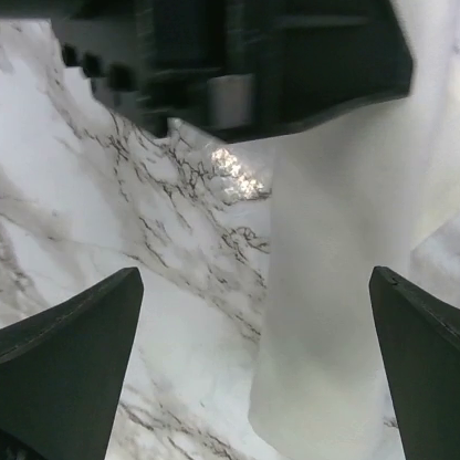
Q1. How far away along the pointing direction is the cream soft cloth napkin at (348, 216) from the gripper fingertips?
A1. Approx. 4.5 centimetres

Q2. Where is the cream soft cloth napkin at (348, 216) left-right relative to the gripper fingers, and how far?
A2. 4.1 centimetres to the right

